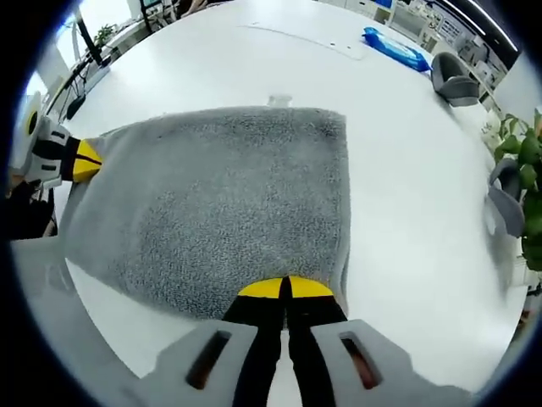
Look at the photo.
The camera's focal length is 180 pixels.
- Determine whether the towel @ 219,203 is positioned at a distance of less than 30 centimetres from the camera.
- Yes
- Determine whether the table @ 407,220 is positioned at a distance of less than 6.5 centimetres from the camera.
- No
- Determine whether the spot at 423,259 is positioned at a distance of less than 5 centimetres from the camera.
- No
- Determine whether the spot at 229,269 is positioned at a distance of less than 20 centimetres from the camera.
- Yes
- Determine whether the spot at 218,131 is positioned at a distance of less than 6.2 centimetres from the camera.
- No
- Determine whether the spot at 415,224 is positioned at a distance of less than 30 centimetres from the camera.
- Yes
